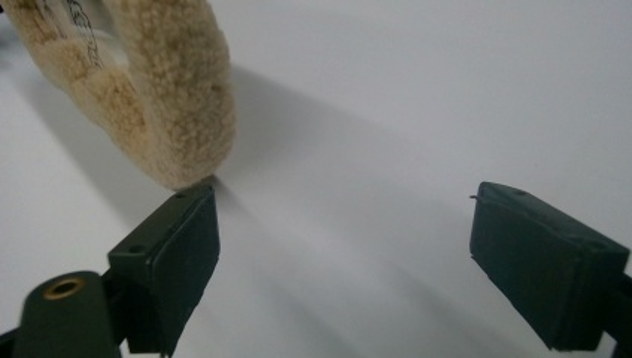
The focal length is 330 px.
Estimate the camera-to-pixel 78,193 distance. ~190 mm
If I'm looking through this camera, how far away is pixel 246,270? ~142 mm
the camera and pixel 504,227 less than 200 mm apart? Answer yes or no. Yes
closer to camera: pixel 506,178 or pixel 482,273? Pixel 482,273
